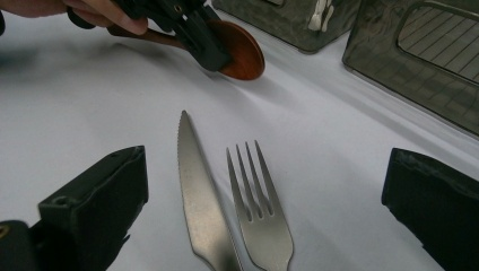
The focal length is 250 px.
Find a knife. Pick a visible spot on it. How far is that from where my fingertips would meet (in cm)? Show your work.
Where the fingertips would meet: at (258, 150), depth ≈ 11.2 cm
Knife: at (210, 236), depth ≈ 12.3 cm
Forward = object depth - fingertip depth = 12.3 - 11.2 = 1.1 cm
Right of the fingertips ≈ -2.3 cm
Down from the fingertips ≈ 4.4 cm
Distance = sqrt(forward^2 + right^2 + down^2) = sqrt(1.1^2 + (-2.3)^2 + 4.4^2) = 5.1 cm
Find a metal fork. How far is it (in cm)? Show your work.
Position in the image: (264, 229)
Edge pixels: (238, 215), (278, 202)
Apparent size = sqrt((278 - 238)^2 + (215 - 202)^2) = 42 px
Physical size ≈ 2.3 cm
Distance from the camera = focal length * physical size / apparent size = 250 * 2.3 / 42 = 13.7 cm
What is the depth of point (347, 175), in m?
0.142
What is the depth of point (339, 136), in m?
0.160
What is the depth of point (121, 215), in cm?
6.8
